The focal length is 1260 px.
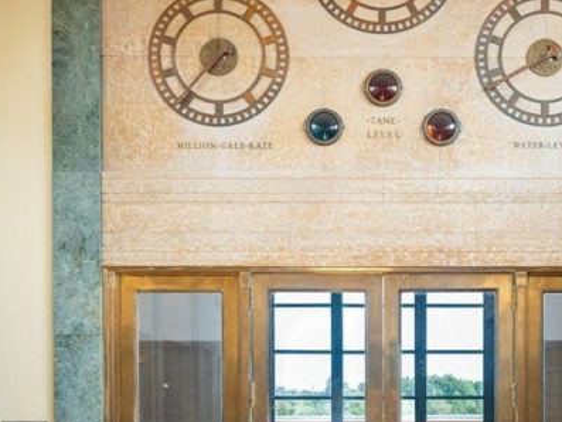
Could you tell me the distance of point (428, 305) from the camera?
25.6 ft

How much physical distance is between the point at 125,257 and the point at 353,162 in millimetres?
1516

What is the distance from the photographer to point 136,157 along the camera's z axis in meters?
7.91

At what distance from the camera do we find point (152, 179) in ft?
25.7

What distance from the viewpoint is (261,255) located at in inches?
306

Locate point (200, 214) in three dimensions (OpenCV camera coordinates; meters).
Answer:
(-0.49, 0.02, 7.83)

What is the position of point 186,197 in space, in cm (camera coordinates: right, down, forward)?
(-58, -8, 784)

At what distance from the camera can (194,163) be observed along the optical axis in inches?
309

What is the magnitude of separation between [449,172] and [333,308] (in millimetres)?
1115

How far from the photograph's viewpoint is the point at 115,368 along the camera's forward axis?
7.87 meters

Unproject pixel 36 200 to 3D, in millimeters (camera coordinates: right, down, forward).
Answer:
(-1494, -64, 7882)

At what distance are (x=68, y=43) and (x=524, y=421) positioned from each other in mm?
3656

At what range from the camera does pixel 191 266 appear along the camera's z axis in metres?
7.83

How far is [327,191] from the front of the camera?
7.76 m

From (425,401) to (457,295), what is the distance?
0.69 m

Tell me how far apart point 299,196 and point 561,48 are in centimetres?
187

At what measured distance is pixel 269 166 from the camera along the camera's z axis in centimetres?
782

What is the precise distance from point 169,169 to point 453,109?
5.91 feet
